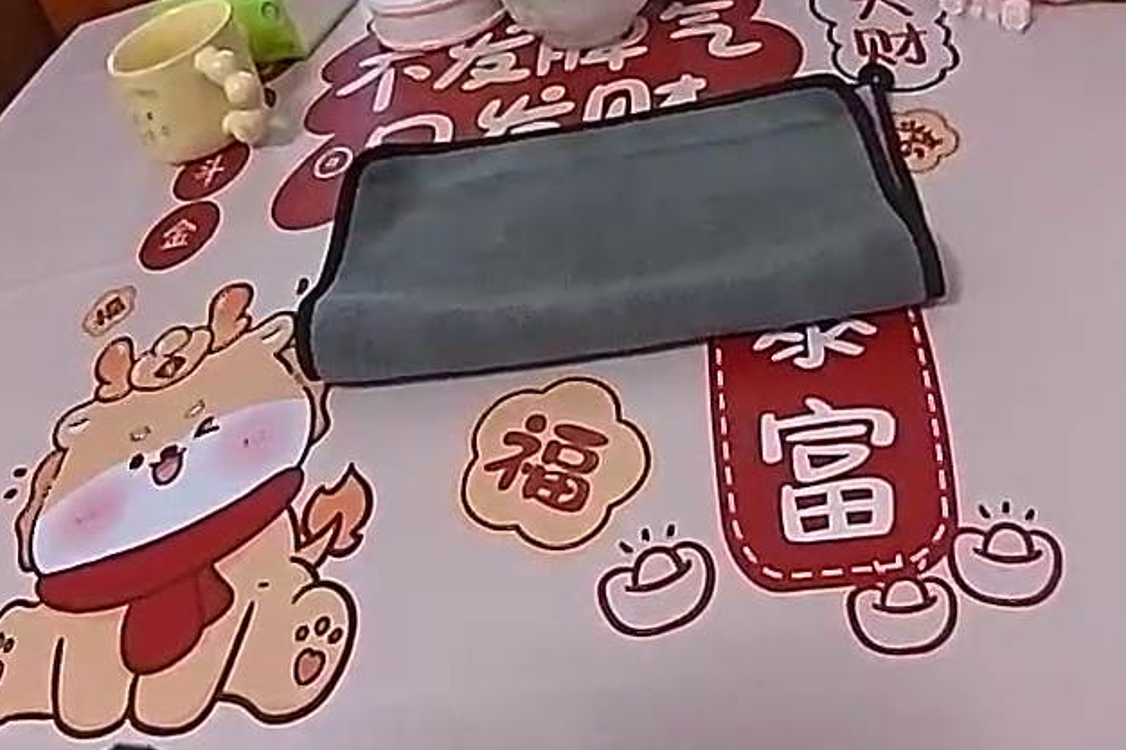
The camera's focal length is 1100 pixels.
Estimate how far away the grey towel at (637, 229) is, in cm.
54.5
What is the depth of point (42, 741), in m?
0.408
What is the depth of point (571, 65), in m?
0.672
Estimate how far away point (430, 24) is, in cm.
70.9
